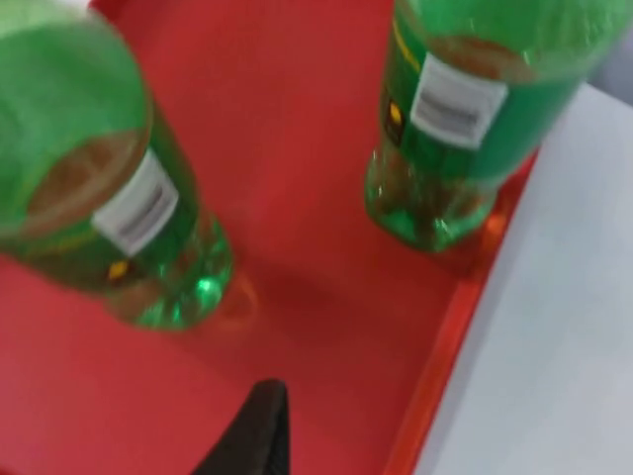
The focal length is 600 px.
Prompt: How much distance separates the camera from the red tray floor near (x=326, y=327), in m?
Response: 0.292

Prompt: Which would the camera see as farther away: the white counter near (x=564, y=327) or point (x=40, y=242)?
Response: white counter near (x=564, y=327)

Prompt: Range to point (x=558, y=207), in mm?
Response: 310

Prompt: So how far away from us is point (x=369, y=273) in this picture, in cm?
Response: 30.0

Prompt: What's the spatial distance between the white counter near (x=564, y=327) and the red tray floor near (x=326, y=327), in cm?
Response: 11.4

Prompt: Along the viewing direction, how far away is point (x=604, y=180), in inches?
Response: 12.3

